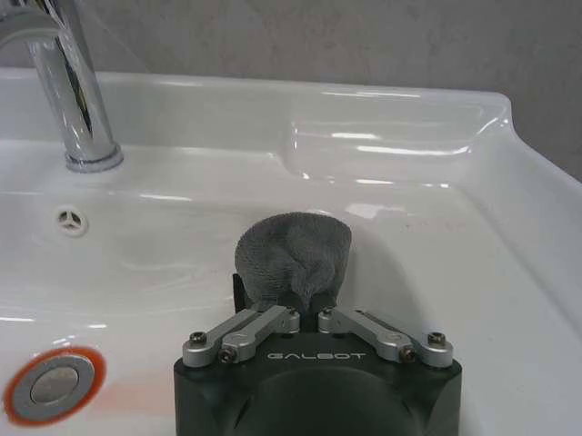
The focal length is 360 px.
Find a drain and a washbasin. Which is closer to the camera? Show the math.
Drain: at (71, 222), depth ≈ 30.7 cm
Washbasin: at (274, 147), depth ≈ 36.3 cm
Compare the depths: 30.7 < 36.3
Closer to the camera: drain
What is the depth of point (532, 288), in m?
0.25
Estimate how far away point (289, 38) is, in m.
0.33
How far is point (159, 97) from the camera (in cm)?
34.5
